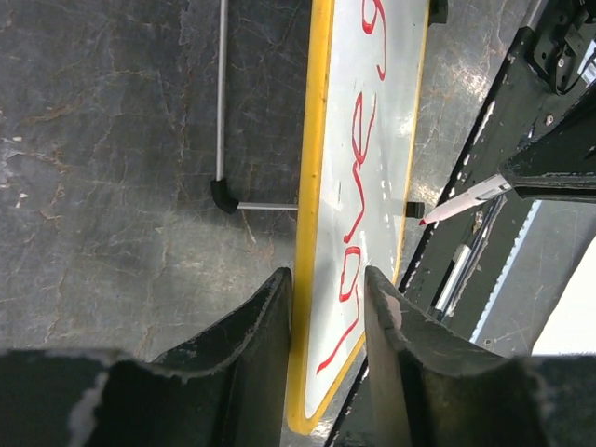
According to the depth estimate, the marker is 21 centimeters from the camera.
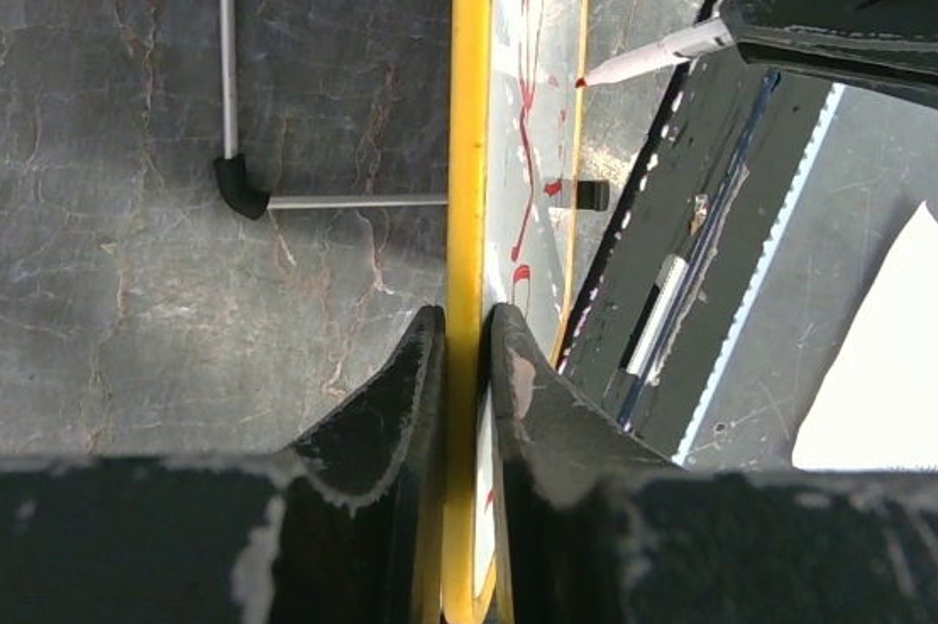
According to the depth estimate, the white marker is 23 centimeters from the camera.
